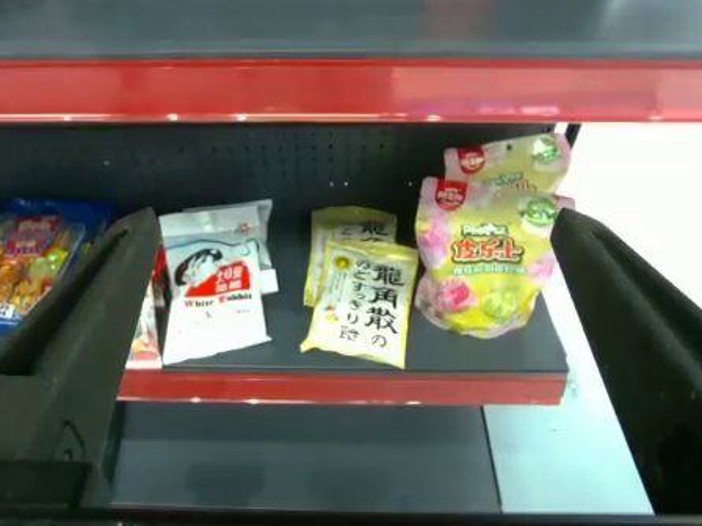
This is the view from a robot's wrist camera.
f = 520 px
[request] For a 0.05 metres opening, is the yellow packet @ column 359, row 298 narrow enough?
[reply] no
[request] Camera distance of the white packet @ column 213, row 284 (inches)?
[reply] 27.5 inches
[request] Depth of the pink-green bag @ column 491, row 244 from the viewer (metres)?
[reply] 0.606 metres
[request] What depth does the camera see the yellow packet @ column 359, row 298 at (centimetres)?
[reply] 69.3 centimetres
